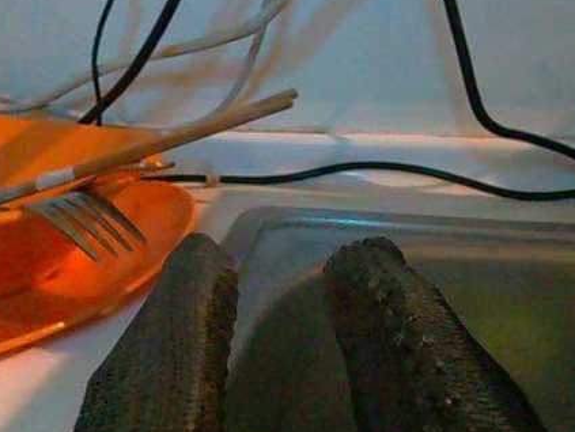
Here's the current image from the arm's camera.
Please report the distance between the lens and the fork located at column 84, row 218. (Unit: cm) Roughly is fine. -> about 22 centimeters
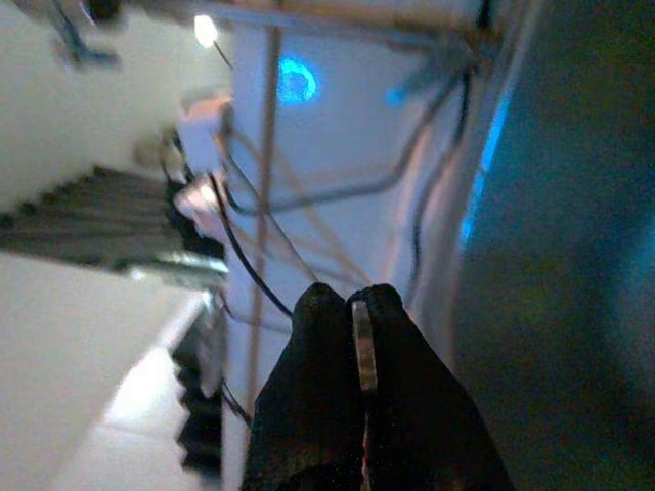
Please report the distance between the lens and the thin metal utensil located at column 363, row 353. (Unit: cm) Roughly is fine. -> about 7 centimeters
